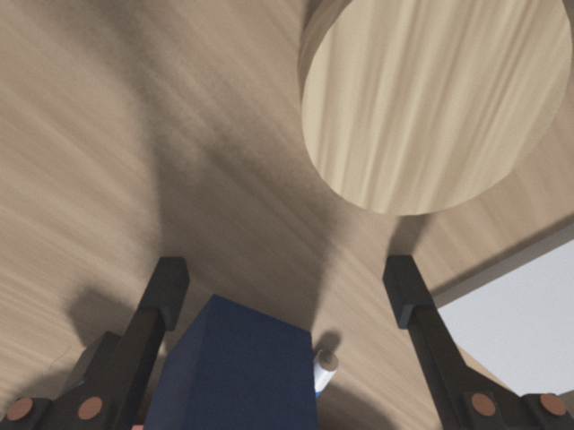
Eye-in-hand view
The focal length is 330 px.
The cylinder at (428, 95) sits 5.2 cm from the camera.
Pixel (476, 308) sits 12.5 cm from the camera.
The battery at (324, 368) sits 14.2 cm from the camera.
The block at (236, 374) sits 10.9 cm from the camera.
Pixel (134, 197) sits 10.3 cm from the camera.
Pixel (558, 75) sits 5.1 cm from the camera.
